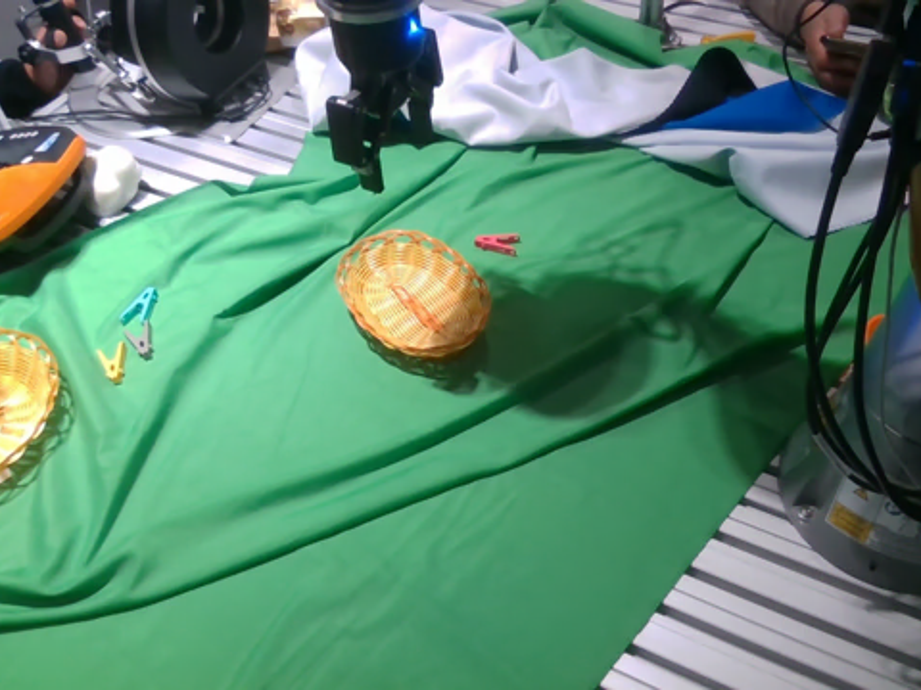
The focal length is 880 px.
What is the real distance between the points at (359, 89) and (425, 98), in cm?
9.5
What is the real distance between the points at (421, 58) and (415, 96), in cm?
3.6
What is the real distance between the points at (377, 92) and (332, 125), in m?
0.05
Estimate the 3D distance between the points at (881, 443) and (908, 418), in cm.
3.3
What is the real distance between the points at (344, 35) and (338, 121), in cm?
6.8
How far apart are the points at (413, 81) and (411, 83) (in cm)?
0.2
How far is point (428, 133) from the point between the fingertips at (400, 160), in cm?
4.4
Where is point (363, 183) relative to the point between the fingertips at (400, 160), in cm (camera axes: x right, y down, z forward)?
-2.8, 2.9, -4.0
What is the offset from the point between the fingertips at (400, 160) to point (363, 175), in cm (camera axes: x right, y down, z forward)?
-2.6, 2.4, -4.9
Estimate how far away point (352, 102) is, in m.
0.72
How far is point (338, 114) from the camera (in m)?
0.73
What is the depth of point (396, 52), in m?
0.72
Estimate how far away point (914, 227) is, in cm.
51.7
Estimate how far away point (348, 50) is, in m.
0.72
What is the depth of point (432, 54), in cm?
80.6
